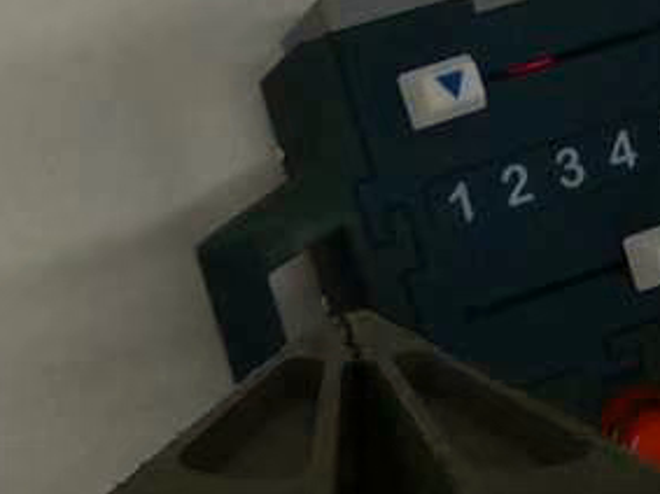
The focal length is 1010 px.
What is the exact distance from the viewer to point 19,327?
32.0 centimetres

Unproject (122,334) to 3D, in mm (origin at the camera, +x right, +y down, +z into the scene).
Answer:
(-67, 28, 326)

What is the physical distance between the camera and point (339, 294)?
0.27 m

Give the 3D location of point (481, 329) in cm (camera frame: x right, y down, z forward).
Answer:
(3.8, 2.0, 25.8)

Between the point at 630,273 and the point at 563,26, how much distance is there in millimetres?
66

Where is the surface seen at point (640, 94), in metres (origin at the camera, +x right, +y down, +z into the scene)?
(0.080, -0.040, 0.264)

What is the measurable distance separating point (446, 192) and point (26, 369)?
0.15 metres

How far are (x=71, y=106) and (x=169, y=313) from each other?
0.07 metres

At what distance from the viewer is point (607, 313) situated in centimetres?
26.4

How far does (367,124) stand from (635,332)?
88 mm

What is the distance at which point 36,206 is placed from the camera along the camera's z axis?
320 millimetres

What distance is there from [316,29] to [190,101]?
0.269 ft

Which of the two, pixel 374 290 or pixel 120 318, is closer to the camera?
pixel 374 290

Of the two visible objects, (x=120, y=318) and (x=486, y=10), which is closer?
(x=486, y=10)

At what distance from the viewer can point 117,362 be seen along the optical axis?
12.85 inches

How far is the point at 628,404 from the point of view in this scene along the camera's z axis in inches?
10.37

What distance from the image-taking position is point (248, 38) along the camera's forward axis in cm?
33.0

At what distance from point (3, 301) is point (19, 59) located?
78mm

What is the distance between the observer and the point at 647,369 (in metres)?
0.27

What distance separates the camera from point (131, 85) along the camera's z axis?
0.32m
